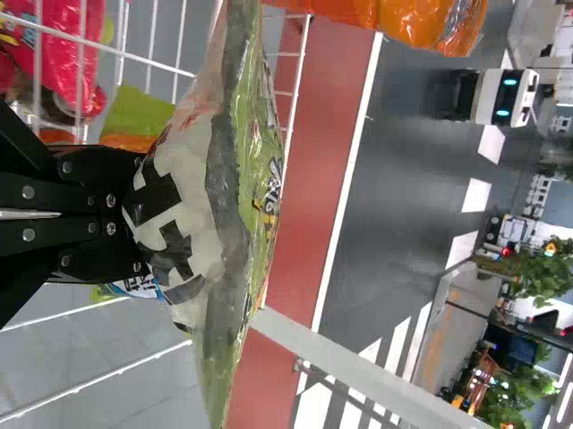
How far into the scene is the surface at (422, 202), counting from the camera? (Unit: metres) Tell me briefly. The camera is separated from the surface at (422, 202) by 3.64 metres.
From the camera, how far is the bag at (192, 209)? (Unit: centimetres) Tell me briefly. The depth of the bag at (192, 209) is 11 centimetres.
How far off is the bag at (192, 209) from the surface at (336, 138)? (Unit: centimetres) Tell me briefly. From the surface at (336, 138) to the bag at (192, 209) it is 218 centimetres.
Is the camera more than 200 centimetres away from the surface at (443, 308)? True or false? true
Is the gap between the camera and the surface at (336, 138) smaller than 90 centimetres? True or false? false
